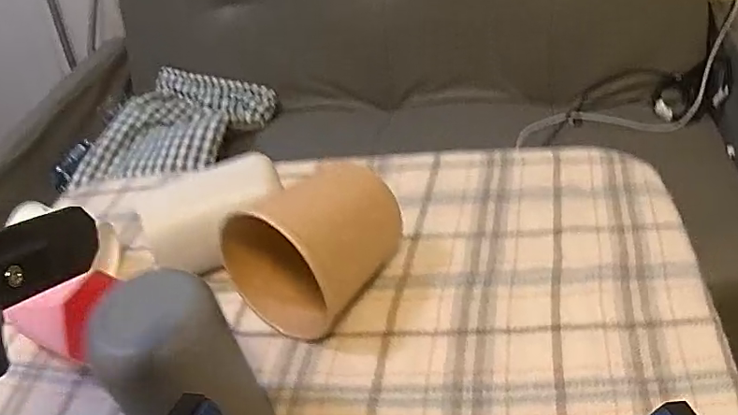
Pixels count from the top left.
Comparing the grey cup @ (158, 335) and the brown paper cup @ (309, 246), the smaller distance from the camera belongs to the grey cup.
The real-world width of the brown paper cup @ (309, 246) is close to 74 millimetres.
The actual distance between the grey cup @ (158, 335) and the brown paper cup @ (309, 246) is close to 101 millimetres.
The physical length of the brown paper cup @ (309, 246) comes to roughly 115 millimetres.
